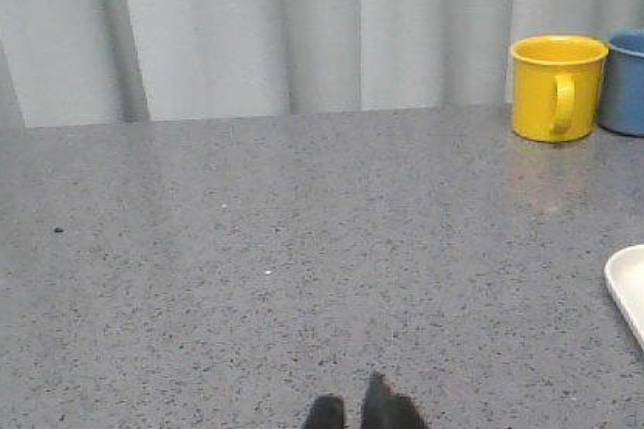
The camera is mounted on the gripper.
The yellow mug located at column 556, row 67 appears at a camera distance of 58.5 centimetres.
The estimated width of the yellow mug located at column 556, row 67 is 6.6 centimetres.
